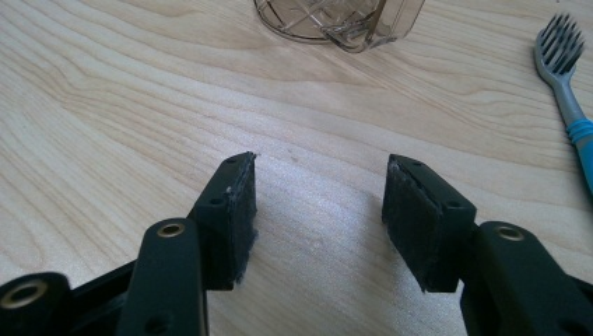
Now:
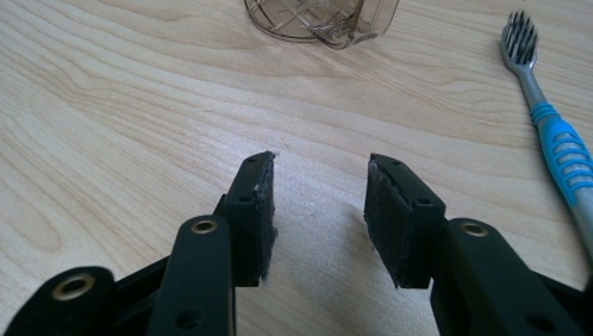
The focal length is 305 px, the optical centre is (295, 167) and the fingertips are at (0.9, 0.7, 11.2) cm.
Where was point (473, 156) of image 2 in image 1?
[499, 176]
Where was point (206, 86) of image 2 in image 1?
[209, 89]
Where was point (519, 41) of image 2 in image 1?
[562, 48]
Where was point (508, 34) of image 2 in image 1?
[547, 39]
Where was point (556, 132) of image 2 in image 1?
out of view
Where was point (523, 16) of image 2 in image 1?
[568, 19]
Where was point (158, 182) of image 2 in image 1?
[153, 196]
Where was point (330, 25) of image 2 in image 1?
[345, 26]
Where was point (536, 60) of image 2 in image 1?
[574, 71]
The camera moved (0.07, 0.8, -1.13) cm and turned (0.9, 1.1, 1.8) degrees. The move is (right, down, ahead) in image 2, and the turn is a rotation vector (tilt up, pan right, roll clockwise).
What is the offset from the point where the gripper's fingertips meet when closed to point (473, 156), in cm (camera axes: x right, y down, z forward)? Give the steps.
In image 1: (499, 176)
Lens distortion: small
With the camera's turn undone = (499, 176) rotated by (-0.9, -1.1, -1.8) degrees = (491, 174)
Shift in x = 491 − 473 = 18 px
Pixels from centre = 491 − 295 = 196 px
Depth = (focal length × move right − pixels from centre × move ahead) / shift = (305 × 0.07 − 196 × (-1.13)) / 18 = (21.35 − (-221.48)) / 18 = 242.83 / 18 = 13.5 cm
Right of the camera = (x − centre x) × depth / focal length = (473 − 295) × 13.5 / 305 = 7.9 cm
Down from the camera = (y − centre y) × depth / focal length = (156 − 167) × 13.5 / 305 = -0.5 cm
Offset = (right, down, depth) − fingertips = (7.9, -0.5, 13.5) − (0.9, 0.7, 11.2) = (7.0, -1.2, 2.3) cm
Would closing now pinch that exact spot? no
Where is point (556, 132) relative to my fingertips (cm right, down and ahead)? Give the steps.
In image 1: out of view, so can't triangulate
Depth ≈ 12.2 cm
Right of the camera = (x − centre x) × depth / focal length = (556 − 295) × 12.2 / 305 = 10.4 cm
Down from the camera = (y − centre y) × depth / focal length = (132 − 167) × 12.2 / 305 = -1.4 cm
Offset = (right, down, depth) − fingertips = (10.4, -1.4, 12.2) − (0.9, 0.7, 11.2) = (9.5, -2.1, 1.0) cm
Would closing now pinch that exact spot? no
